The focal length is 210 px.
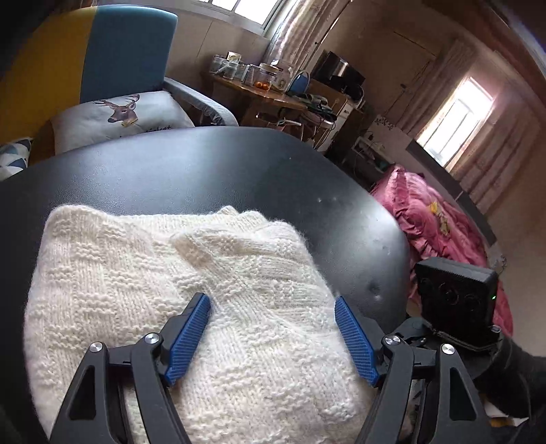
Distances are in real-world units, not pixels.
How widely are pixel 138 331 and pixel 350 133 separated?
272.9 cm

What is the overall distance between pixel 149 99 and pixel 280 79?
3.161 ft

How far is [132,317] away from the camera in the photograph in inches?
3.98

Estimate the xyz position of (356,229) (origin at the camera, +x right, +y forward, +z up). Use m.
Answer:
(0.163, 0.389, 0.017)

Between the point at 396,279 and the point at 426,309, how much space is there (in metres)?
0.170

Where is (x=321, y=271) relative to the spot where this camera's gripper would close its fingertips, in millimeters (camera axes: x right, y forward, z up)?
(63, 139, -9)

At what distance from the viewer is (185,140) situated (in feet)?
1.122

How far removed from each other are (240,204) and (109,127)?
1.693ft

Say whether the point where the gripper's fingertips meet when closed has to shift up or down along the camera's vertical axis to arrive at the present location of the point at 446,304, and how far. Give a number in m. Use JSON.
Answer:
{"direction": "down", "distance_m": 0.033}

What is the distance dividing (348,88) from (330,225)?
2325 millimetres

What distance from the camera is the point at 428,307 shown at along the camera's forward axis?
179 mm

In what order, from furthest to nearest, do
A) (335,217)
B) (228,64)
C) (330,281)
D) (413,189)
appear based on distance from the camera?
(413,189), (228,64), (335,217), (330,281)

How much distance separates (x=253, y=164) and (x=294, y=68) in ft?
4.275

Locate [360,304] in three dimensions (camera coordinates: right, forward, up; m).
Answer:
(0.120, 0.262, -0.091)

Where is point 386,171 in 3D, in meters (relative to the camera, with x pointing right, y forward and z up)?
(1.331, 2.135, 0.785)

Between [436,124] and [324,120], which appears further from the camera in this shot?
[436,124]

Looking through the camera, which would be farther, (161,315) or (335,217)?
(335,217)

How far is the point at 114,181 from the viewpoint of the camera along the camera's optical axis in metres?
0.212

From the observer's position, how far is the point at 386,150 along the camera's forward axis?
2187mm

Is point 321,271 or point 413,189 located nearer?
point 321,271

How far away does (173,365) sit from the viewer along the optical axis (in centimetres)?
6.6

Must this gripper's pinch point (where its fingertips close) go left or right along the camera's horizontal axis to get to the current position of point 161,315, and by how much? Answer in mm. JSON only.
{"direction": "left", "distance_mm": 70}

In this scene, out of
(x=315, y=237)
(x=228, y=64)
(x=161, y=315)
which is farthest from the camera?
(x=228, y=64)

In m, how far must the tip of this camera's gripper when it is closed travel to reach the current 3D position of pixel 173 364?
0.077

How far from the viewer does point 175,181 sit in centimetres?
26.1

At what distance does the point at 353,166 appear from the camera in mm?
2328

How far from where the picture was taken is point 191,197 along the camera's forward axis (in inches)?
10.06
